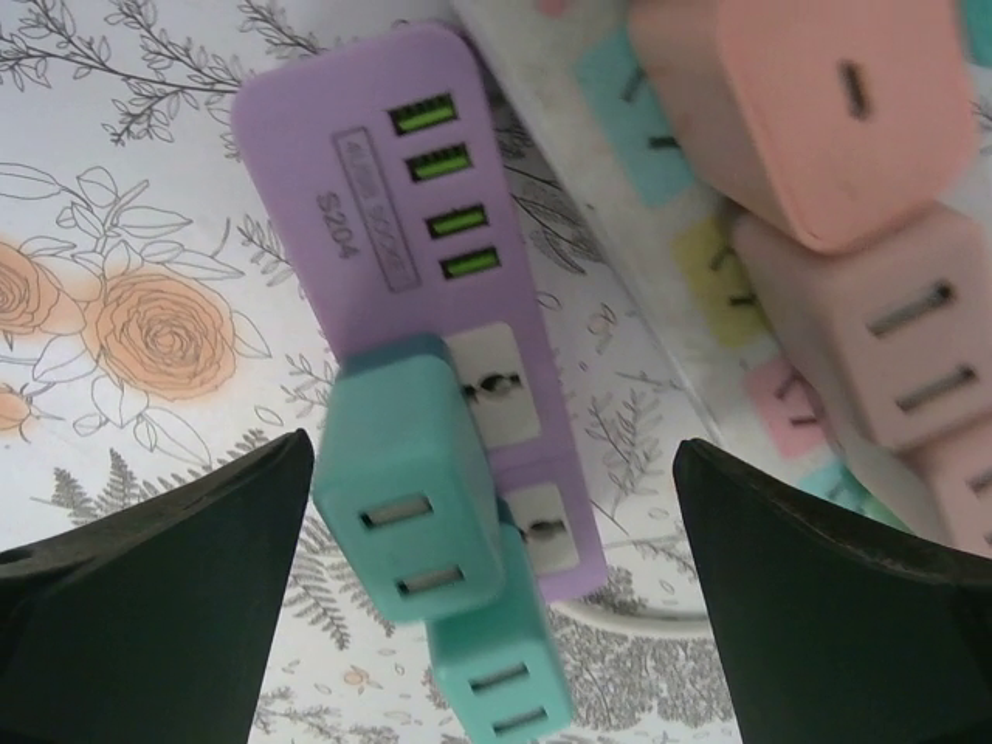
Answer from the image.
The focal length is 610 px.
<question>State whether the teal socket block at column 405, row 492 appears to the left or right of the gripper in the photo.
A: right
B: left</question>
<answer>B</answer>
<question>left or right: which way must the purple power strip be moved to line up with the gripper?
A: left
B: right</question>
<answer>B</answer>
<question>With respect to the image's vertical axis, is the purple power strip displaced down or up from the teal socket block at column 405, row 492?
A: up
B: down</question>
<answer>A</answer>
